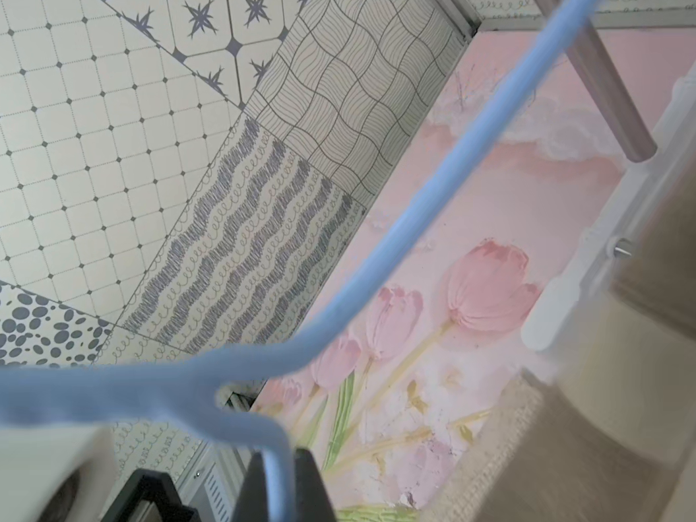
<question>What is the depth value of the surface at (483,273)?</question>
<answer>57.4 cm</answer>
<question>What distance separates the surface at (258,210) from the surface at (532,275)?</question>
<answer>39.0 cm</answer>
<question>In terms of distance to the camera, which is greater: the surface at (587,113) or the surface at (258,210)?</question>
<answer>the surface at (258,210)</answer>
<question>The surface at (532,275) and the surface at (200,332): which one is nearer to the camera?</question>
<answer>the surface at (532,275)</answer>
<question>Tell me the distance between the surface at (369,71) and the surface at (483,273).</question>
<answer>35.7 cm</answer>
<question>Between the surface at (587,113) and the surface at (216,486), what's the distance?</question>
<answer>73.9 cm</answer>
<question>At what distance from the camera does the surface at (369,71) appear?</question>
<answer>71.7 cm</answer>
